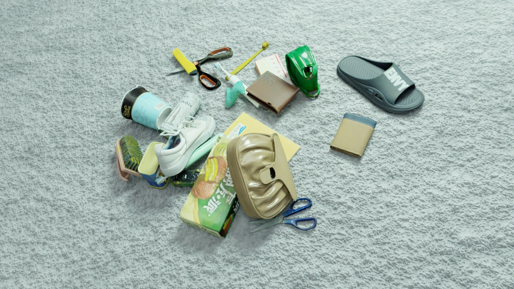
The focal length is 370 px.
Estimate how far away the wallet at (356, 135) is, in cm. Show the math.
Opposite edges: (362, 116), (344, 153)
Actual size across the view ≈ 10.8 cm
Size in the image = √((362 − 344)² + (153 − 116)²) = 41 px
Depth = focal length × actual size ÷ size in the image = 370 × 10.8 ÷ 41 = 97.5 cm
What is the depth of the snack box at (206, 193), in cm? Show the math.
Opposite edges: (230, 140), (188, 224)
Actual size across the view ≈ 23.7 cm
Size in the image = √((230 − 188)² + (224 − 140)²) = 94 px
Depth = focal length × actual size ÷ size in the image = 370 × 23.7 ÷ 94 = 93.3 cm
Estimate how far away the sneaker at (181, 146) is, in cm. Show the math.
Opposite edges: (212, 116), (161, 171)
Actual size across the view ≈ 19.6 cm
Size in the image = √((212 − 161)² + (171 − 116)²) = 75 px
Depth = focal length × actual size ÷ size in the image = 370 × 19.6 ÷ 75 = 96.7 cm
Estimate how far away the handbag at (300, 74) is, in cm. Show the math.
Opposite edges: (295, 49), (314, 98)
Actual size across the view ≈ 14.9 cm
Size in the image = √((314 − 295)² + (98 − 49)²) = 53 px
Depth = focal length × actual size ÷ size in the image = 370 × 14.9 ÷ 53 = 104.0 cm
